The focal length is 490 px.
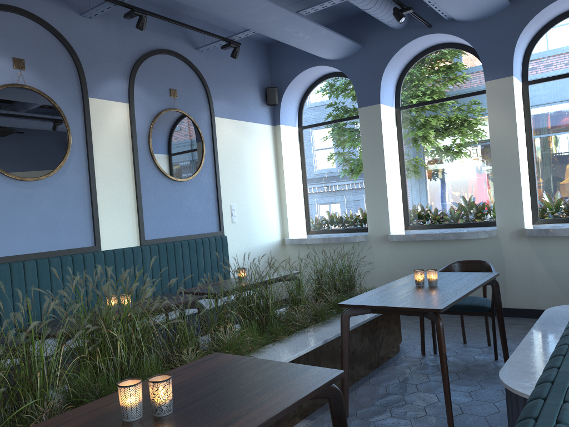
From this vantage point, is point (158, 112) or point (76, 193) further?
point (158, 112)

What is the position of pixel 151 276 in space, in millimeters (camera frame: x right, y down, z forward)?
(-1428, 671, 5286)

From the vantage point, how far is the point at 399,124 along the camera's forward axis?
673cm

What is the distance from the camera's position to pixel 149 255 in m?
5.28

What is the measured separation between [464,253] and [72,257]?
4.30 m

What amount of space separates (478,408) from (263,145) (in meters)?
4.78

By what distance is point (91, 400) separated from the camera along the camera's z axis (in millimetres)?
2302

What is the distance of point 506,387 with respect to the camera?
245cm

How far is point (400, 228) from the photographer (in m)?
6.66

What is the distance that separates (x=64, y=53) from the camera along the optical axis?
4.72 m

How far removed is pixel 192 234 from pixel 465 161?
11.6 feet

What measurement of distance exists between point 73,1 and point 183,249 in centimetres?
278

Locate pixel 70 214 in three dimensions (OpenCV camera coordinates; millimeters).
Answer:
(-2028, 8, 4664)

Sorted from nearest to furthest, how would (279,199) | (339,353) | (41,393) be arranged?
(41,393)
(339,353)
(279,199)

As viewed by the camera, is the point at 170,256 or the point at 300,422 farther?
the point at 170,256

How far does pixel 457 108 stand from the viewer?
6.29 meters

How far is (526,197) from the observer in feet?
18.5

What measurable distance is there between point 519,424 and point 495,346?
352cm

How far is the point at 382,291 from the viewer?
11.8 feet

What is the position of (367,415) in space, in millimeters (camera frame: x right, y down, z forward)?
(552, 1342, 3273)

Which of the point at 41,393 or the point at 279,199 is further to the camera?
the point at 279,199

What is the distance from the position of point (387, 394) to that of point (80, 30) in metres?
4.37

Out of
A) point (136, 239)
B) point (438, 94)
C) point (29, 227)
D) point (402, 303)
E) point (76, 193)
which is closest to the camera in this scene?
point (402, 303)
